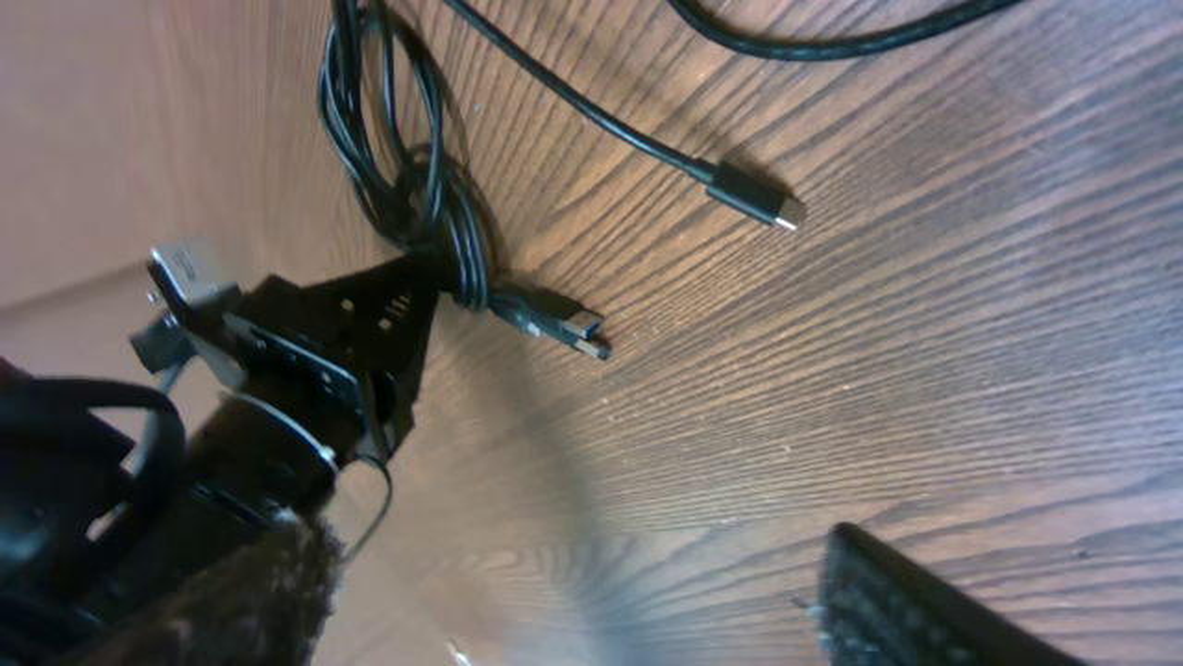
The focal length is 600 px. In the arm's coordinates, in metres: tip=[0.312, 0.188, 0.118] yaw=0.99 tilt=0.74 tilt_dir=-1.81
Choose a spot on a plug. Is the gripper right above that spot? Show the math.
Plug: pixel (540, 311)
Spot straight below the gripper: (880, 246)
Offset right in the image ≈ -0.137 m
Offset up in the image ≈ -0.087 m
Image right, in the arm's axes = (cos(yaw), sin(yaw)) = (cos(0.99), sin(0.99)) = (0.549, 0.836)
Image up, in the arm's axes = (-sin(yaw), cos(yaw)) = (-0.836, 0.549)
Move = offset right * image right + offset up * image up = -0.137 * (0.549, 0.836) + (-0.087) * (-0.836, 0.549) = (-0.002, -0.162) m
Goal = tip + move = (0.312, 0.188) + (-0.002, -0.162) = (0.310, 0.026) m
Distance to move = sqrt((-0.002)^2 + (-0.162)^2) = 0.162 m
Lined up (within 0.02 m)? 0.162 >= 0.02, so no
